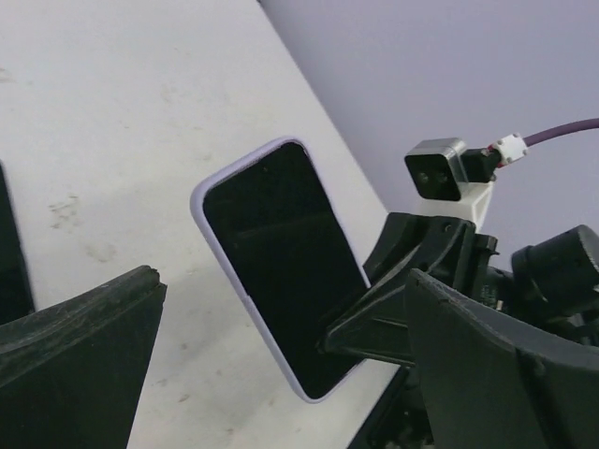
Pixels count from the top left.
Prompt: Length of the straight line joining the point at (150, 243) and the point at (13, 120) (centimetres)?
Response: 16.0

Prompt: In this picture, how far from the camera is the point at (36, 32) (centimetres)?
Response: 40.8

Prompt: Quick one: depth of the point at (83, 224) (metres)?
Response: 0.355

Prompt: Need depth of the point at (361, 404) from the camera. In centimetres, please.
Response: 49.0

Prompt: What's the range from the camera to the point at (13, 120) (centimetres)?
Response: 35.2

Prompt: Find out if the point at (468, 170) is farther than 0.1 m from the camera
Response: yes

